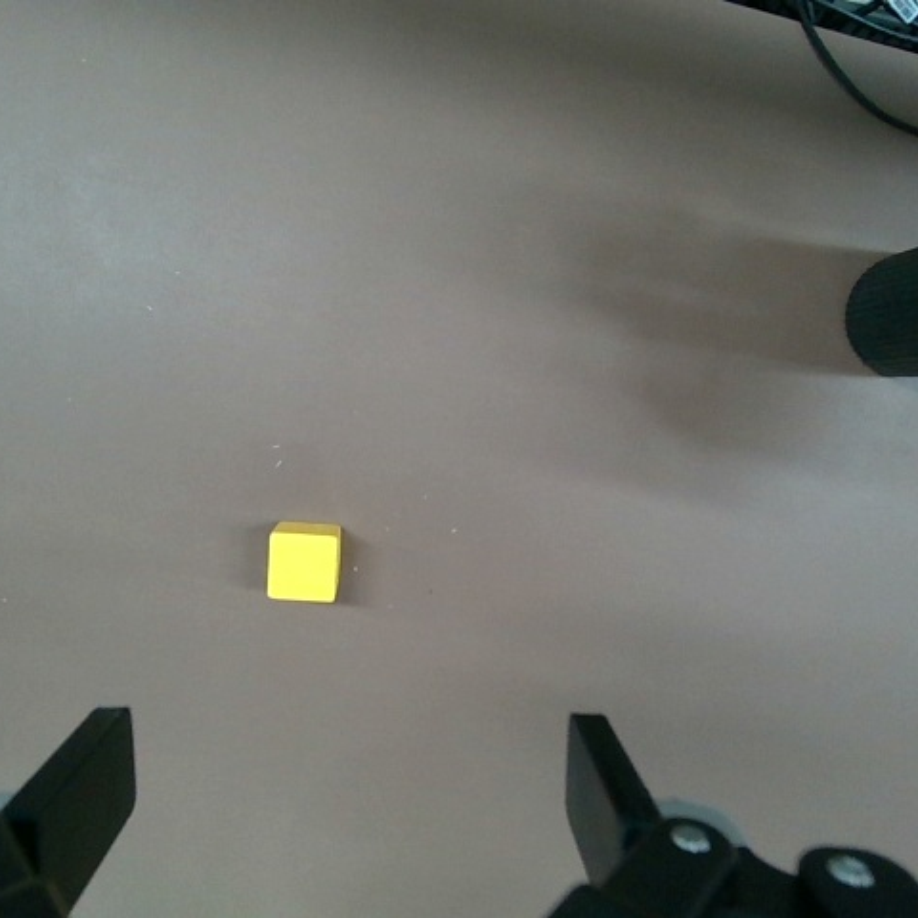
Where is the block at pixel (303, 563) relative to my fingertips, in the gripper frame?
Left by 6.0 cm; down by 5.7 cm; forward by 37.0 cm.
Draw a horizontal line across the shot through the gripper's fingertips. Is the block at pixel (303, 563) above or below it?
Above.
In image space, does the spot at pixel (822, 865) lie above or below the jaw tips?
Below.
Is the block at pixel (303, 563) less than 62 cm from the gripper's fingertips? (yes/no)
Yes.
